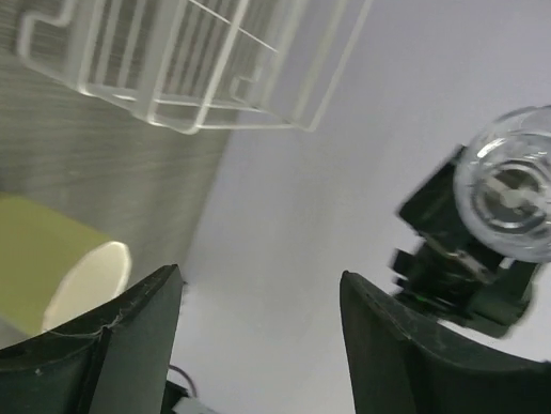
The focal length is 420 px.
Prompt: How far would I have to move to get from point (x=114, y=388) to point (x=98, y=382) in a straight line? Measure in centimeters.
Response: 1.0 centimeters.

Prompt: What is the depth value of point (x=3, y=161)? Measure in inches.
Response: 12.0 inches.

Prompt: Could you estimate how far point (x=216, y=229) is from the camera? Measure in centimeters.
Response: 83.9 centimeters.

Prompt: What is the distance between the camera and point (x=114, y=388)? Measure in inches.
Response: 3.2 inches.

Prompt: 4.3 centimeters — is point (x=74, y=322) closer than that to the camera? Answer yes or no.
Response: No.

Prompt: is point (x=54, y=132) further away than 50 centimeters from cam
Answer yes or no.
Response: No.

